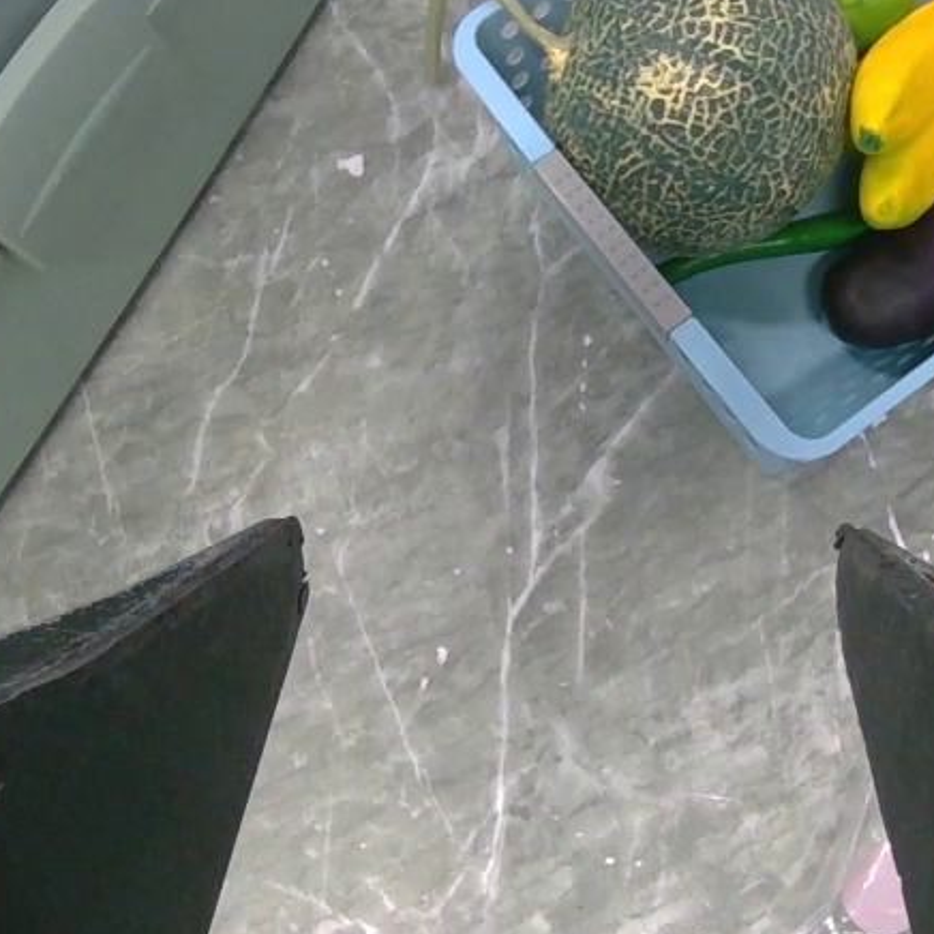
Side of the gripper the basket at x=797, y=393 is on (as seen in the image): right
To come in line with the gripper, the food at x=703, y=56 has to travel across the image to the left.
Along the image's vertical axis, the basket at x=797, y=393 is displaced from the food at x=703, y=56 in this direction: down.
